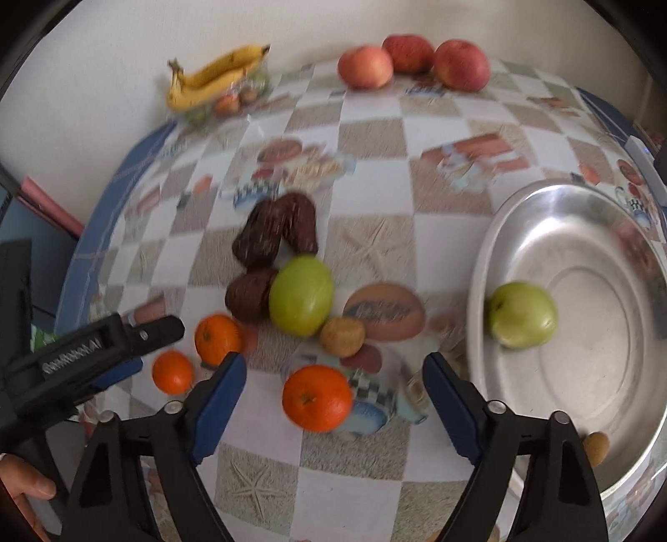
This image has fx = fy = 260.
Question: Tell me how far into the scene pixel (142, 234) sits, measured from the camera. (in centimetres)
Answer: 26.5

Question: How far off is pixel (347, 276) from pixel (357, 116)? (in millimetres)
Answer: 181

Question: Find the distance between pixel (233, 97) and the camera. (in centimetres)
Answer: 29.3

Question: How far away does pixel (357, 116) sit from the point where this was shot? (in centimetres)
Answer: 22.5

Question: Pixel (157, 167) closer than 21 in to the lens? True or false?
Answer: true

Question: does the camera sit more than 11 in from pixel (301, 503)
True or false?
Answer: false

